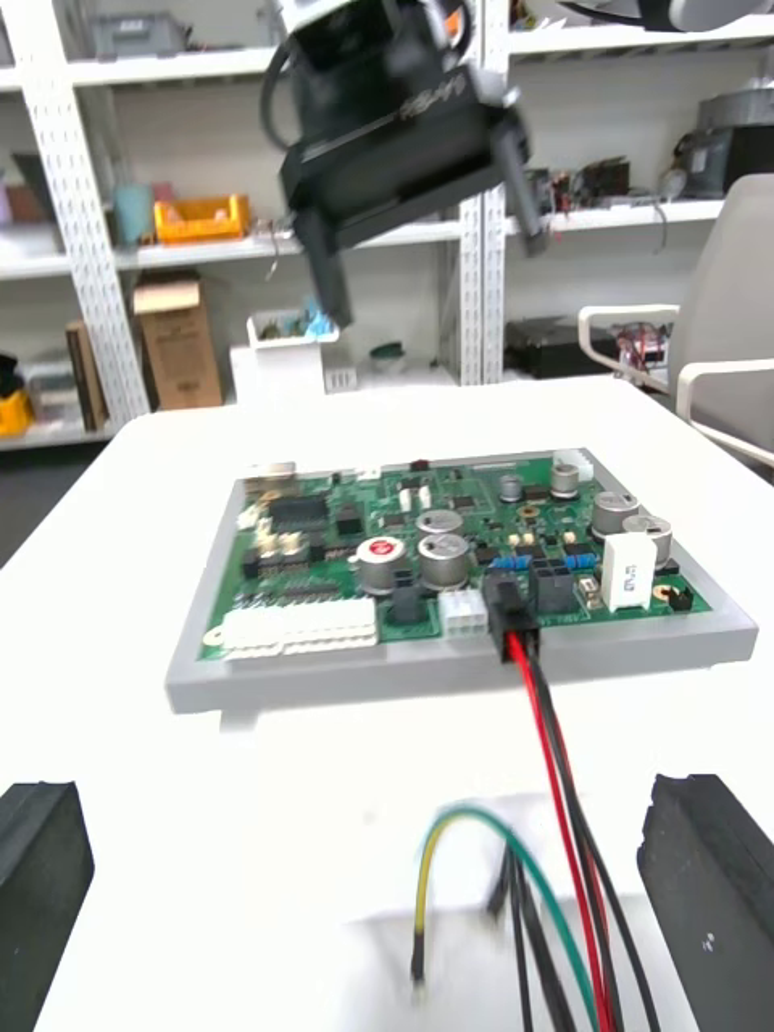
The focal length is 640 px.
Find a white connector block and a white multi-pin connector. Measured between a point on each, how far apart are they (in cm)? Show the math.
White connector block: at (458, 615), depth ≈ 21.1 cm
White multi-pin connector: at (258, 632), depth ≈ 21.1 cm
Offset across the image ≈ 6.7 cm
Depth offset = 21.1 - 21.1 = 0.0 cm
Total distance = sqrt(offset across the image^2 + depth offset^2) = sqrt(6.7^2 + 0.0^2) = 6.7 cm
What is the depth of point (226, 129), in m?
2.37
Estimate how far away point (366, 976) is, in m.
0.26
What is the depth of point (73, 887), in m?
0.09
